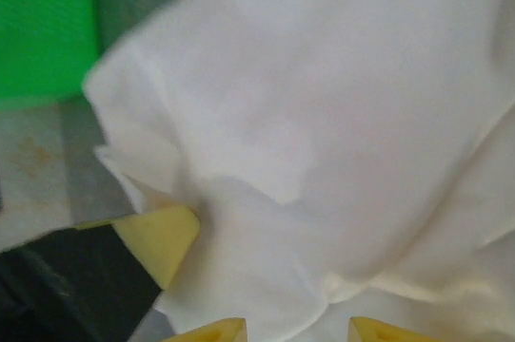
To bring the t-shirt at (x=368, y=131) to the middle of the view, should the viewport pan right or left?
Answer: Right
Which edge of the photo, right or left, is the t-shirt at (x=368, y=131) farther from?
Answer: Left
